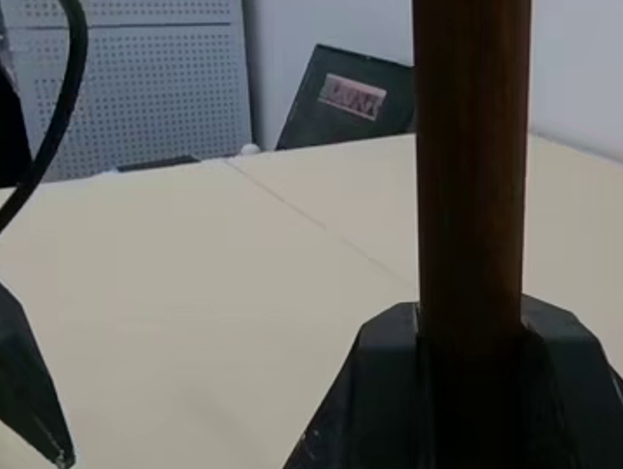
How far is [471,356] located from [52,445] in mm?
112

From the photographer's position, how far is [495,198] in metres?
0.07

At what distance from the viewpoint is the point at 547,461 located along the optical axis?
2.61 inches

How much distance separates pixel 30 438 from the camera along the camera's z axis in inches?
6.32

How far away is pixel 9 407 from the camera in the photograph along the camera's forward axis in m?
0.16

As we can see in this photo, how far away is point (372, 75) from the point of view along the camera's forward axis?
45.14 inches

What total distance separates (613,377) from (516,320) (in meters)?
0.01

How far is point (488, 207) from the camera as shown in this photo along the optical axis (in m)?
0.07

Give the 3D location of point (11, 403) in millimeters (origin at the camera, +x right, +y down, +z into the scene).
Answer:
(-68, 39, 162)

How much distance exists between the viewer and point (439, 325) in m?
0.08

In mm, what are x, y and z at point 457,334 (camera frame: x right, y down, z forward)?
(17, 11, 77)

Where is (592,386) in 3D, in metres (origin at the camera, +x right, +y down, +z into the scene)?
(0.029, 0.016, 0.068)

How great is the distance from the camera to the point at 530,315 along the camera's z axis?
81mm

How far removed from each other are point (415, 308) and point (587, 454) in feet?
0.11

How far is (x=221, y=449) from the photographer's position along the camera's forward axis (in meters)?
0.31
